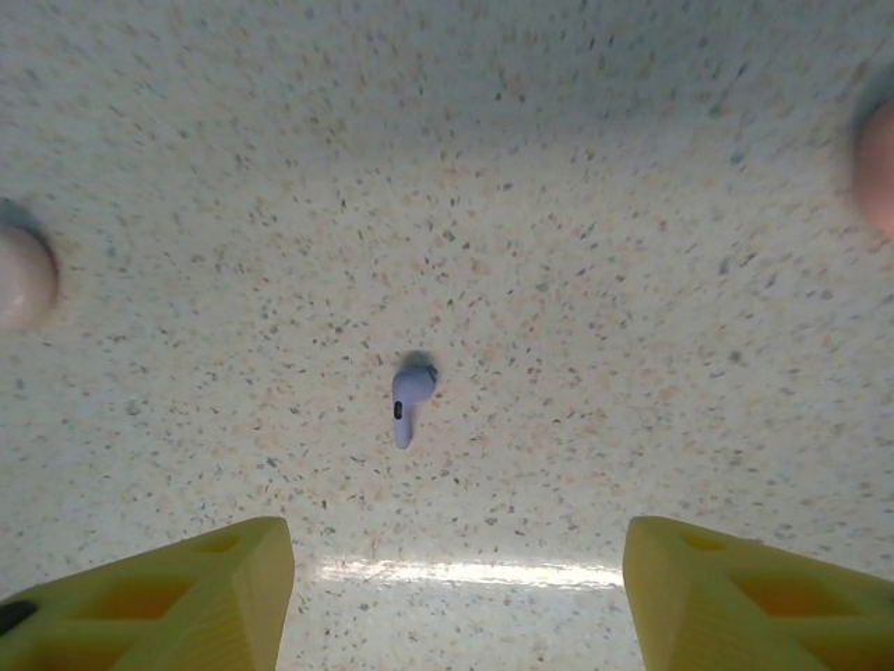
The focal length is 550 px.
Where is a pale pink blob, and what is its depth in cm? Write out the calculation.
Position in the image: (21, 280)
Opposite edges: (28, 234), (28, 327)
Size in pixels = 327 - 234 = 93 px
True size ~ 4.2 cm
Depth = focal length * true size / size in pixels = 550 * 4.2 / 93 = 24.8 cm
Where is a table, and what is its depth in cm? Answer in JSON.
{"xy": [629, 210], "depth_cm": 19.3}
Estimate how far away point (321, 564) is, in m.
0.238
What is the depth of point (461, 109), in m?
0.201
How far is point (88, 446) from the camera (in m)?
0.257
